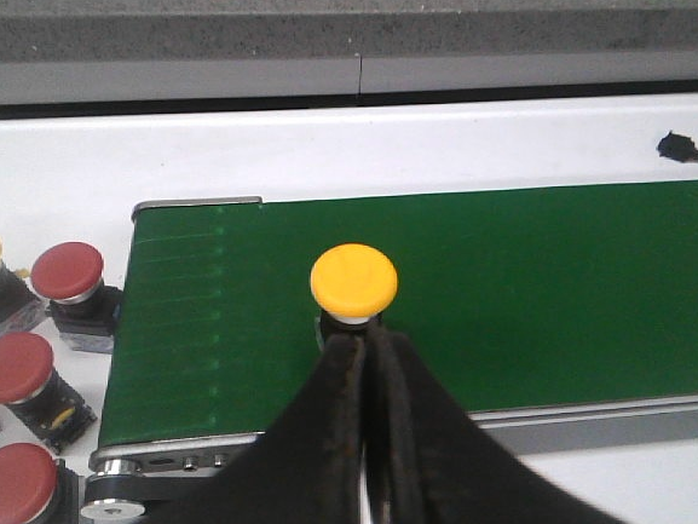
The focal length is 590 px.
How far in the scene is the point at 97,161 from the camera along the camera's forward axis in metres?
0.488

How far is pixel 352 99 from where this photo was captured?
0.539 meters

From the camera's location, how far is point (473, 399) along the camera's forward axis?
305 mm

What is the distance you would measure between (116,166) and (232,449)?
0.945 feet

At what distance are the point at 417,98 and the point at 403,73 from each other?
0.040m

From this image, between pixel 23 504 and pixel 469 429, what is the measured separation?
258mm

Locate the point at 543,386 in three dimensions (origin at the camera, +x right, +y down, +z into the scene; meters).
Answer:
(0.101, 0.065, 0.310)

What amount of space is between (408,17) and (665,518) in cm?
38.3

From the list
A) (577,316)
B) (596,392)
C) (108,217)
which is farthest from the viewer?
(108,217)

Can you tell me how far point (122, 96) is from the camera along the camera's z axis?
0.514m

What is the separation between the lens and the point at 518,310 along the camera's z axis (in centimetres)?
33.6

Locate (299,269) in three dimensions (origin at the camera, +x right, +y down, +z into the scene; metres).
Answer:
(-0.029, 0.004, 0.350)

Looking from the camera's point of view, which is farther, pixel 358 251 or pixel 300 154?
pixel 300 154

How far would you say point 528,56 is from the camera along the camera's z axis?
0.514 metres

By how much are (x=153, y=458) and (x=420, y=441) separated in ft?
0.805

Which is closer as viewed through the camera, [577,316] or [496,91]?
[577,316]

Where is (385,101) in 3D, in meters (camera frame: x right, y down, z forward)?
(0.034, -0.151, 0.549)

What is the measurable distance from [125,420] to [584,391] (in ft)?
0.758

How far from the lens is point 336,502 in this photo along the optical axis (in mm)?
64

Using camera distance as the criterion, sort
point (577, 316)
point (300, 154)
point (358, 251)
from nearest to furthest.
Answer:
point (358, 251)
point (577, 316)
point (300, 154)

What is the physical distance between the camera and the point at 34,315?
394 millimetres

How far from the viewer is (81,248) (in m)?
0.347
